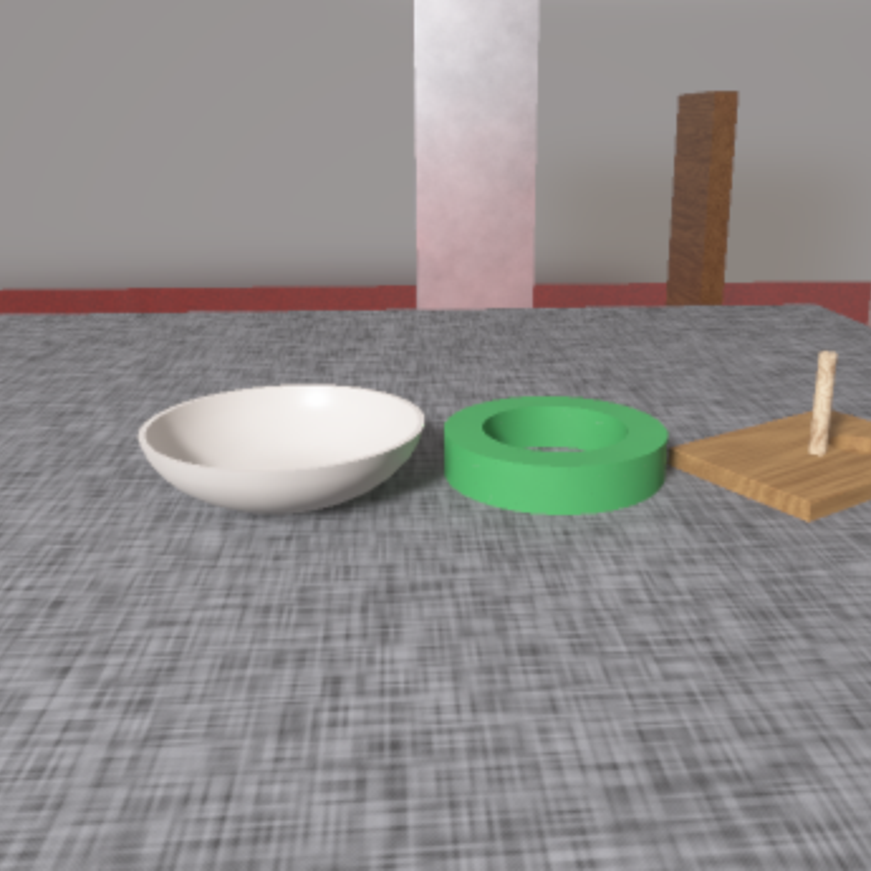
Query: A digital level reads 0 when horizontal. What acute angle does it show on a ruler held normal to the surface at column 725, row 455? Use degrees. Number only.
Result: 88
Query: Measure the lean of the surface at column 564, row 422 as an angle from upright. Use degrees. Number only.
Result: 0
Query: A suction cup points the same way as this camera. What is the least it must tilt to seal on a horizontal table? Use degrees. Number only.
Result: 71
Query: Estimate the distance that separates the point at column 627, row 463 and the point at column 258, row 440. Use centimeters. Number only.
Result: 19.9
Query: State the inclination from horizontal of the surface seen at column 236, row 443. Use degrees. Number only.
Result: 38
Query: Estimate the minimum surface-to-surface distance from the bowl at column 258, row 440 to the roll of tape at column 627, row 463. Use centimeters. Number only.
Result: 1.4
